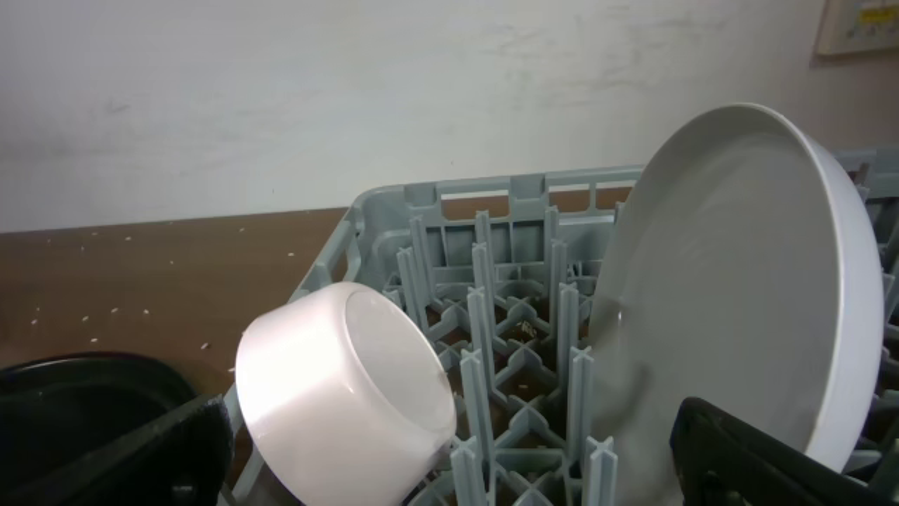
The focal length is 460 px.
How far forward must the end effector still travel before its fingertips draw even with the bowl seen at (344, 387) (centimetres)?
Still 7.7 centimeters.

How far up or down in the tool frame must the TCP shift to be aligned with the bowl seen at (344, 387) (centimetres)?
Shift 5.9 centimeters down.

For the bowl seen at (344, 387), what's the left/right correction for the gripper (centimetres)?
From here, 4.2 centimeters to the left.

